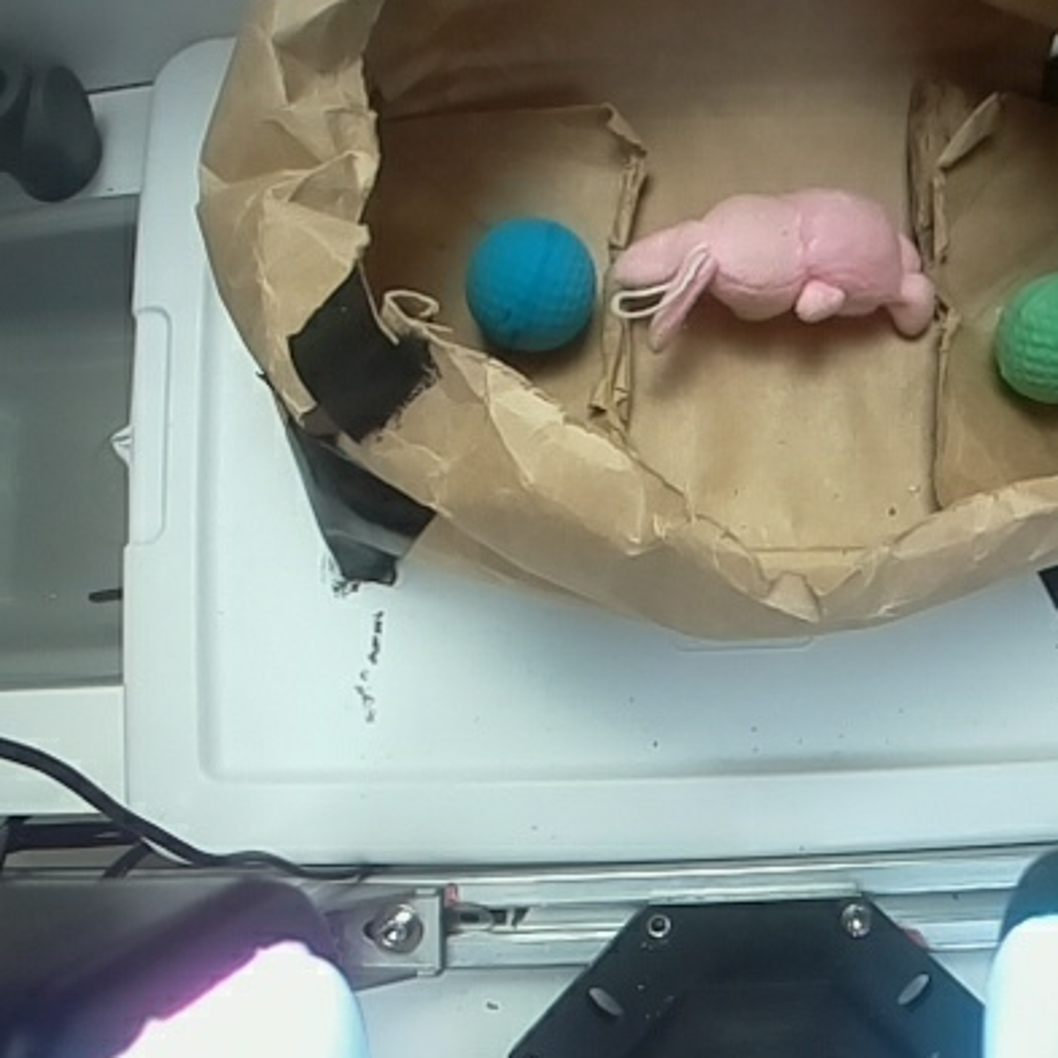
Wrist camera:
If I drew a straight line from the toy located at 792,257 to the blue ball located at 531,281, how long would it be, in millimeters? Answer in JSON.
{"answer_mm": 79}
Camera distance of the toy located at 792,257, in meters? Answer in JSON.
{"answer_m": 0.264}
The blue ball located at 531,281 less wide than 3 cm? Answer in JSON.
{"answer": false}
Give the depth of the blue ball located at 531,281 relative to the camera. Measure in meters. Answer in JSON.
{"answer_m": 0.269}
